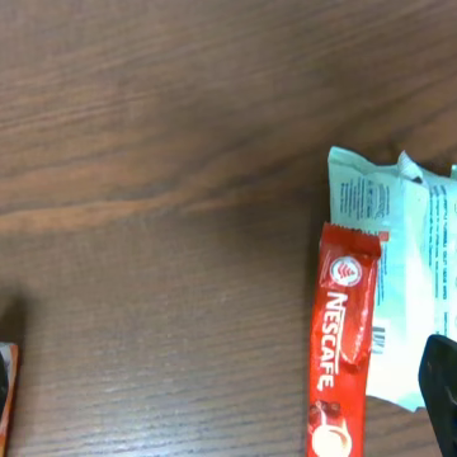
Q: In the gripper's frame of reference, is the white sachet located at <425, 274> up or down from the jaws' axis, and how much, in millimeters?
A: down by 36
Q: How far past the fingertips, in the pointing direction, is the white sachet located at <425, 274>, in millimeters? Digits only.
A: 106
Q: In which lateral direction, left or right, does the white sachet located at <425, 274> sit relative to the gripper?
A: right
